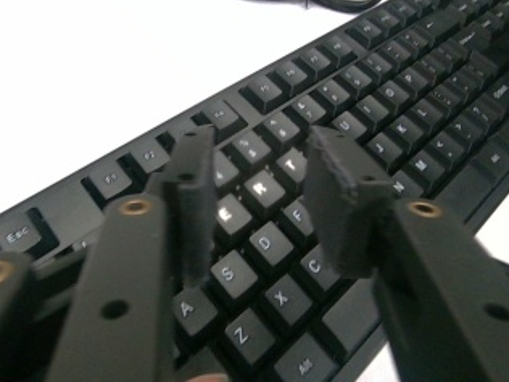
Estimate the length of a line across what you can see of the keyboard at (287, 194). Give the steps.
Real size ~ 13.1 cm
Opposite edges: (228, 88), (375, 351)
Size in the image = sqrt((375 - 228)**2 + (351 - 88)**2) = 301 px
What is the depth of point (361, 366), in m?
0.122
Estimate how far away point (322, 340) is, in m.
0.125
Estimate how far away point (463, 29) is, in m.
0.222
